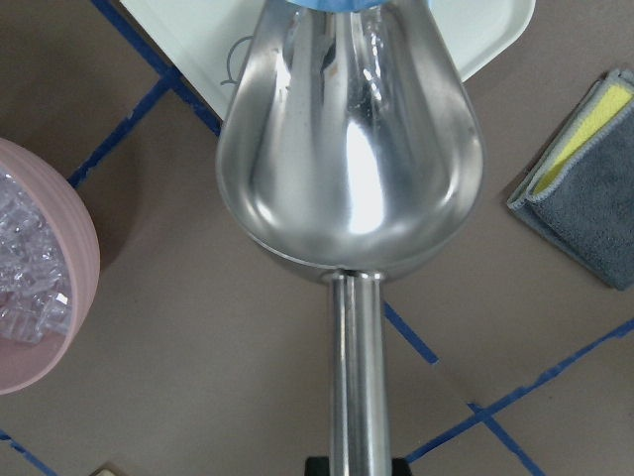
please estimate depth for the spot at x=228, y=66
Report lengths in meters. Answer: 0.338 m.
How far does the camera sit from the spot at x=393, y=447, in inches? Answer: 17.4 in.
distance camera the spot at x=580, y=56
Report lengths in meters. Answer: 0.321 m.
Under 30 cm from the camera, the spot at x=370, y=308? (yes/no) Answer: Yes.
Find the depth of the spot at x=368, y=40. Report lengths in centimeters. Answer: 15.2 cm.
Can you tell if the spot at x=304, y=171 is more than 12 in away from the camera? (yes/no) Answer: No.
